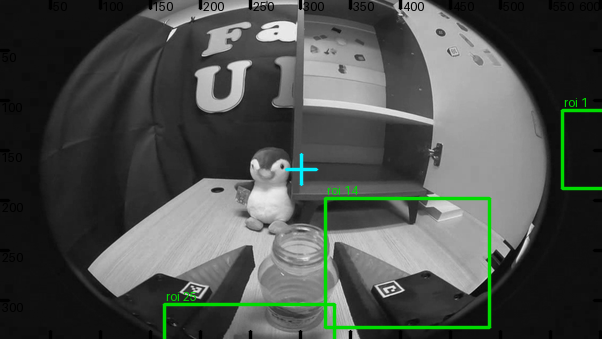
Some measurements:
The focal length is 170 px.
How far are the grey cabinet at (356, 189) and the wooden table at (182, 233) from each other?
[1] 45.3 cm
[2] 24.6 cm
[1]
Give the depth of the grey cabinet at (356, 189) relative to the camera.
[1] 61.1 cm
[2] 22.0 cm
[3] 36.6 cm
[3]
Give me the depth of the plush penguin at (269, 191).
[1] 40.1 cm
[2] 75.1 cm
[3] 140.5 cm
[1]
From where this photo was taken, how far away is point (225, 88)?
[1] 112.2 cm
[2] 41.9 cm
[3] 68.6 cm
[3]
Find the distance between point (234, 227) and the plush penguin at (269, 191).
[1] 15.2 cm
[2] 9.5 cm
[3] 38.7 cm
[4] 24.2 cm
[1]
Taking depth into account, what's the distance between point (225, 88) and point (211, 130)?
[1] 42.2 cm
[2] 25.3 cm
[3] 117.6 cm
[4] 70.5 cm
[2]
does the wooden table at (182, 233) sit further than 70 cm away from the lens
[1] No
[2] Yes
[1]
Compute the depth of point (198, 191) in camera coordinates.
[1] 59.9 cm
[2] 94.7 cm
[1]
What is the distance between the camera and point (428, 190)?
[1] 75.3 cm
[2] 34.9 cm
[2]
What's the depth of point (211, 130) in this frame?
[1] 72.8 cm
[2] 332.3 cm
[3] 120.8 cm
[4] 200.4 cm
[1]
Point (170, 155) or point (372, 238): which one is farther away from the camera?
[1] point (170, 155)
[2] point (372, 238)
[1]
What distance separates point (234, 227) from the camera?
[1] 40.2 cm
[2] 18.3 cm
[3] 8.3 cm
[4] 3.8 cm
[1]
